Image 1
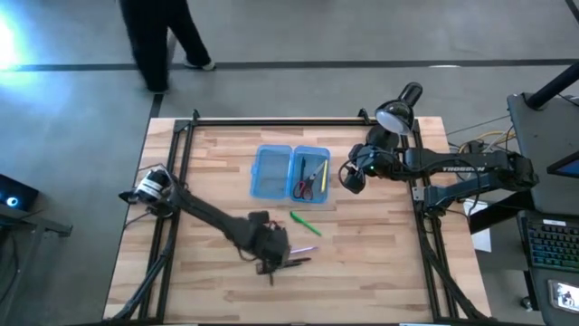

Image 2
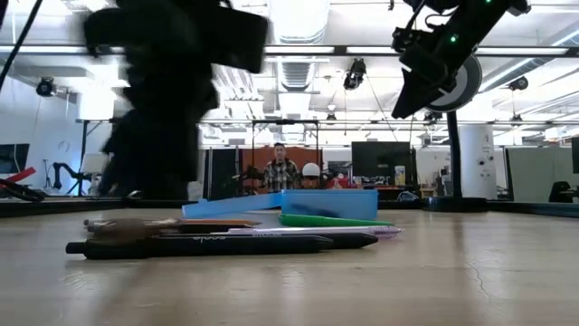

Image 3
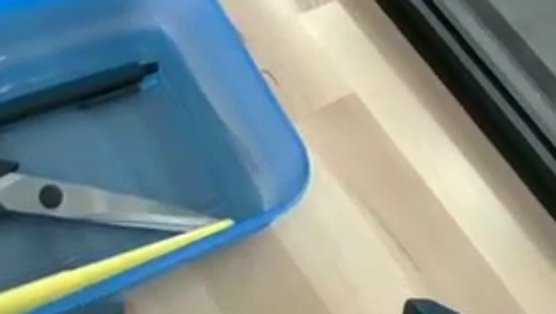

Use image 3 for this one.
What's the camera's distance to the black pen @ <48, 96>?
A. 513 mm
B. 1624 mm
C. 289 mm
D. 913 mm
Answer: C
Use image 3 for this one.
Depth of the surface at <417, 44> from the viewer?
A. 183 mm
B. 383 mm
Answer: B
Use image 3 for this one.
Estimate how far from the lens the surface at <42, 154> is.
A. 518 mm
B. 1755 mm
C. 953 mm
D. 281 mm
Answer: D
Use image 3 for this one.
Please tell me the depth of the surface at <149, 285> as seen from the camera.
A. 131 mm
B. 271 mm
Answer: B
